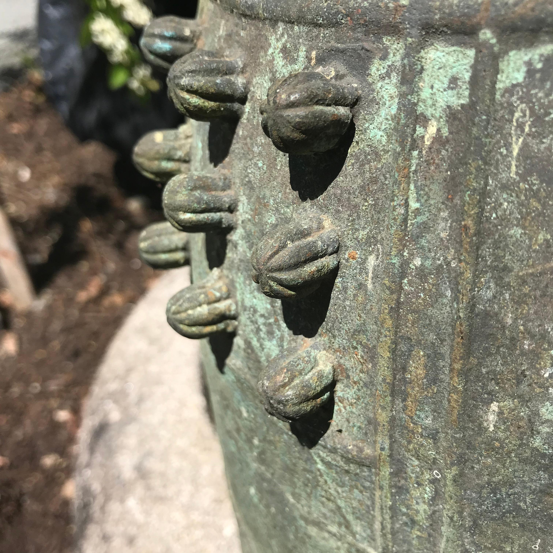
From this vantage point, how far off is the white flower cluster located at 109,38? -> Judging by eye, the white flower cluster located at 109,38 is 83.3 centimeters from the camera.
